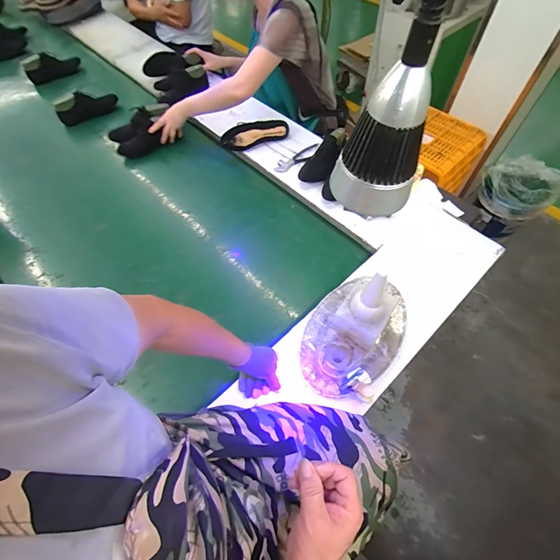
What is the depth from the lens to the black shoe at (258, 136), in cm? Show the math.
Edge pixels: (220, 143), (288, 124)
Physical span across the line of sight ≈ 25.1 cm
Span in the image = √((288 − 220)² + (143 − 124)²) = 71 px
Focal length ≈ 320 px
Depth = focal length × physical span / span in the image = 320 × 25.1 / 71 = 113.1 cm
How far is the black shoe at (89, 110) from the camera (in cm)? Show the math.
Edge pixels: (57, 115), (115, 94)
Physical span across the line of sight ≈ 28.8 cm
Span in the image = √((115 − 57)² + (115 − 94)²) = 62 px
Depth = focal length × physical span / span in the image = 320 × 28.8 / 62 = 148.6 cm
